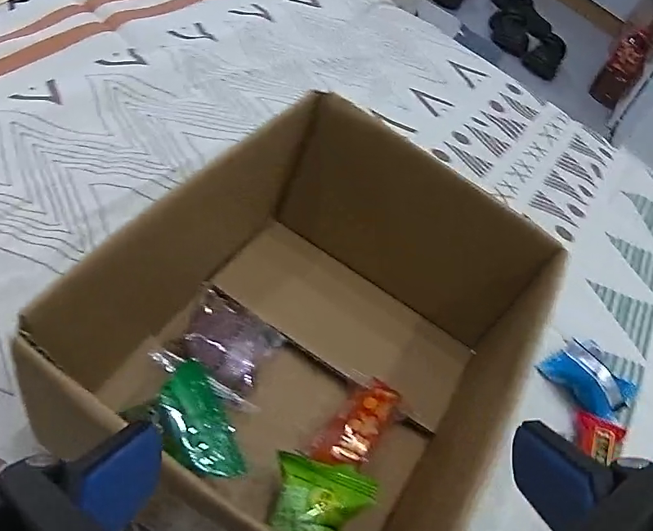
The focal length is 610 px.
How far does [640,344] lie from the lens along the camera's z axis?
1.334 feet

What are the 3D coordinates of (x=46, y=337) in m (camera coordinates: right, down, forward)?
(-0.093, 0.023, 0.186)

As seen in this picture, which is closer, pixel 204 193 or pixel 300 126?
pixel 204 193

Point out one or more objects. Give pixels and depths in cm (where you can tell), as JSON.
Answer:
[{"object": "orange packet", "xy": [359, 421], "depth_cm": 26.2}, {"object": "open cardboard box", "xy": [510, 311]}, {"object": "dark green packet", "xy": [199, 421], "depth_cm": 21.7}, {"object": "purple packet", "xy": [228, 348], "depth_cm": 26.3}, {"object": "light green packet", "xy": [318, 499], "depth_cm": 22.3}, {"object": "blue packet", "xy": [588, 372], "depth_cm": 33.8}]

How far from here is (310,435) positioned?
27.3cm

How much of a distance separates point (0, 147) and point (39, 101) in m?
0.058

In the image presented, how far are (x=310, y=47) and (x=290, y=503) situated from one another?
42.4 cm

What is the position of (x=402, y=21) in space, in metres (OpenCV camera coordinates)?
(0.082, -0.267, 0.625)

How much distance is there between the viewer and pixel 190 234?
0.255 m

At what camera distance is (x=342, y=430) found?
10.26 inches

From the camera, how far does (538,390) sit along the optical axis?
0.344 m

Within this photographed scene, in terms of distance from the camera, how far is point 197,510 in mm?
166

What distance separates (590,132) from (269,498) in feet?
1.722

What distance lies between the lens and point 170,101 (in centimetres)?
41.6

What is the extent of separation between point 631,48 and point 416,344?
169.6 centimetres

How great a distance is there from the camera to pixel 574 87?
1.745 metres

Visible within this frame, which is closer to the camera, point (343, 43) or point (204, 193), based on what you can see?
point (204, 193)

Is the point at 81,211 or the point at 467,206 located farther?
the point at 81,211
